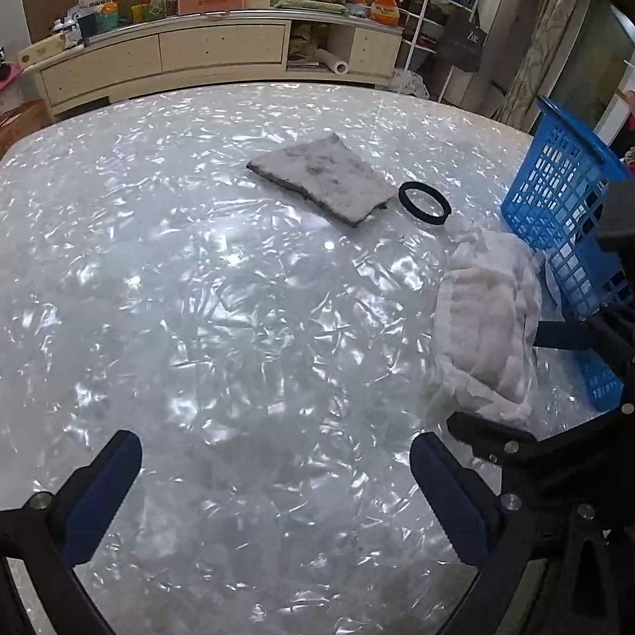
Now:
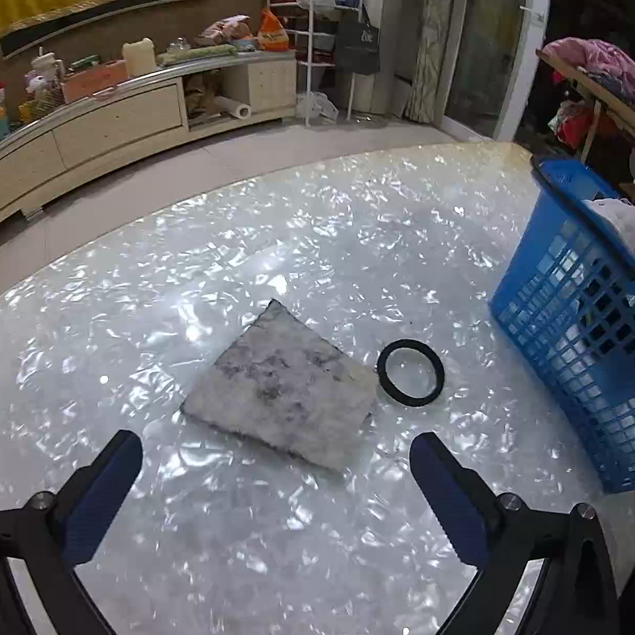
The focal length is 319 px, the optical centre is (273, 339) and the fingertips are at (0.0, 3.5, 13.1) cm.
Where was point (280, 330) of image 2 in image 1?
[334, 147]
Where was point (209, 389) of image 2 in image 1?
[273, 158]
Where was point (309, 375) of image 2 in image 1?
[349, 170]
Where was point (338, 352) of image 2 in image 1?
[372, 170]
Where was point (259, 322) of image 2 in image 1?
[320, 141]
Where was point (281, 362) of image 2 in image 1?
[329, 160]
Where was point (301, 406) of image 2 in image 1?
[337, 182]
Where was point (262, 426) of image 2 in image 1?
[306, 181]
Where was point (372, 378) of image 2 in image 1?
[394, 190]
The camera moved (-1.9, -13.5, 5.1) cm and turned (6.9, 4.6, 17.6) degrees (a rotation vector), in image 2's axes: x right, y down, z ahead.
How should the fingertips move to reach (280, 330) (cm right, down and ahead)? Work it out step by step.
Same point in image 1: (334, 147)
Lens distortion: too large to triangulate
Estimated depth ≈ 20.4 cm
Right of the camera = (x − centre x) × depth / focal length = (280 − 273) × 20.4 / 319 = 0.4 cm
Down from the camera = (y − centre y) × depth / focal length = (330 − 339) × 20.4 / 319 = -0.6 cm
Offset = (right, down, depth) − fingertips = (0.4, -0.6, 20.4) − (0.0, 3.5, 13.1) = (0.4, -4.1, 7.3) cm
Would the fingertips close on that exact spot? no
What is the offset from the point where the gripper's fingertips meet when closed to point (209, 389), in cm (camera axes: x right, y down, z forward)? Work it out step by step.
Same point in image 1: (273, 158)
Lens distortion: too large to triangulate
Estimated depth ≈ 18.3 cm
Right of the camera = (x − centre x) × depth / focal length = (209 − 273) × 18.3 / 319 = -3.7 cm
Down from the camera = (y − centre y) × depth / focal length = (389 − 339) × 18.3 / 319 = 2.9 cm
Offset = (right, down, depth) − fingertips = (-3.7, 2.9, 18.3) − (0.0, 3.5, 13.1) = (-3.7, -0.6, 5.2) cm
Would the fingertips close on that exact spot? no
